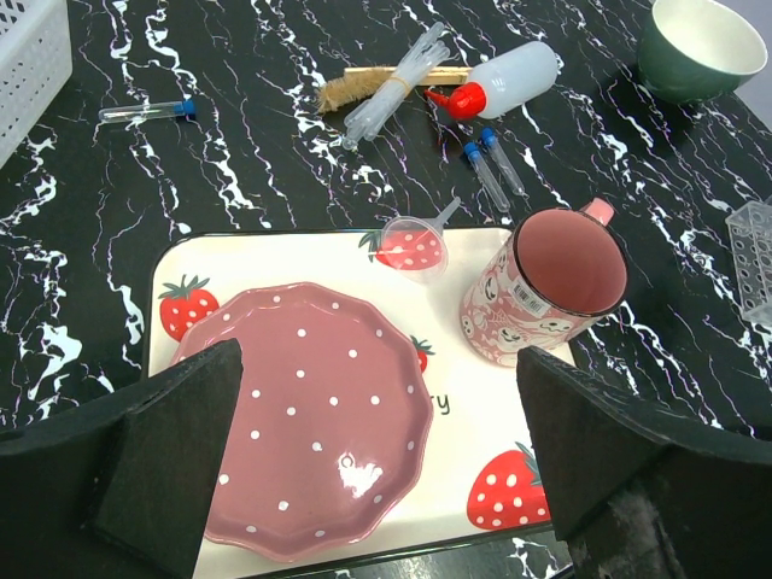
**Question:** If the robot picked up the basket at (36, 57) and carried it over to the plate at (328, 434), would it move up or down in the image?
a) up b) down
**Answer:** b

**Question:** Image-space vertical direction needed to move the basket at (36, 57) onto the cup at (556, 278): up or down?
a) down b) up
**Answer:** a

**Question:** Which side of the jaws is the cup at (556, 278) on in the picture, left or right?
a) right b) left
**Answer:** a

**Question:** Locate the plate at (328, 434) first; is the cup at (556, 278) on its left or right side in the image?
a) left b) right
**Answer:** b

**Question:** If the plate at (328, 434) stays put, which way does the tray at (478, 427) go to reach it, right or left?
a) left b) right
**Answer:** a

